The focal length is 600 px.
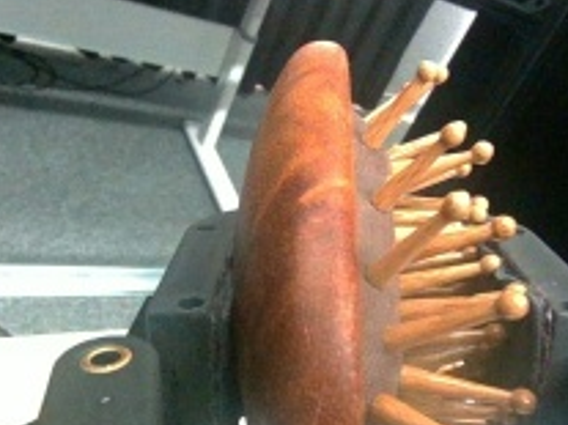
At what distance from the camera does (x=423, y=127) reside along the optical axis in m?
1.366

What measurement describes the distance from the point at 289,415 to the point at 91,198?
1.465 metres

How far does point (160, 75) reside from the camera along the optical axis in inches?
82.78

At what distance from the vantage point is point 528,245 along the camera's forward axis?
0.095m

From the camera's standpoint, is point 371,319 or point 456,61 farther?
point 456,61

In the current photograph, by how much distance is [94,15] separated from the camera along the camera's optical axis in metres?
1.480

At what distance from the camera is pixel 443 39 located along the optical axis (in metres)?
2.300

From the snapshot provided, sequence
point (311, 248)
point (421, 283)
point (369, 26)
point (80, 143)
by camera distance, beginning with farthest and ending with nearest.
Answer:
point (369, 26), point (80, 143), point (421, 283), point (311, 248)

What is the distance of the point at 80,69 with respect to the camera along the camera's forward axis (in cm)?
191.5

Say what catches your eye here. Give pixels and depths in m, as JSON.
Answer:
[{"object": "hairbrush", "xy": [308, 324], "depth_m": 0.068}]

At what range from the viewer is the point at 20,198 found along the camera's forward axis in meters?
1.362

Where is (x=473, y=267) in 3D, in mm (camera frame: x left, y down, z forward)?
(-30, 9, 95)

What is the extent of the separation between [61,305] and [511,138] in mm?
1034

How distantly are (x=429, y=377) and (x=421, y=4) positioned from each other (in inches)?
93.14

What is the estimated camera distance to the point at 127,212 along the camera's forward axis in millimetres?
1470

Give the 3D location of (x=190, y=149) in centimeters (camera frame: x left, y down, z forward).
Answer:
(27.8, -18.7, 180.3)

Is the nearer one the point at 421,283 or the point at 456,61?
the point at 421,283

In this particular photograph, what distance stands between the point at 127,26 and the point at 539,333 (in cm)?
158.5
